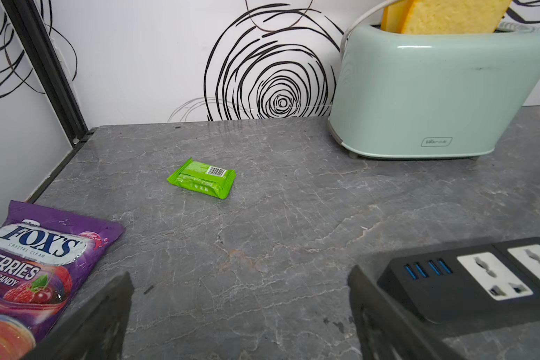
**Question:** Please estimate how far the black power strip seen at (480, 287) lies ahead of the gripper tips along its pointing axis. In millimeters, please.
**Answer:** about 55 millimeters

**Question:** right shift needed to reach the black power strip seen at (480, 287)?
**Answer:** yes

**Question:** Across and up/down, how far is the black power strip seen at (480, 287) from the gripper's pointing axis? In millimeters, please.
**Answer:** right by 189 millimeters and down by 81 millimeters

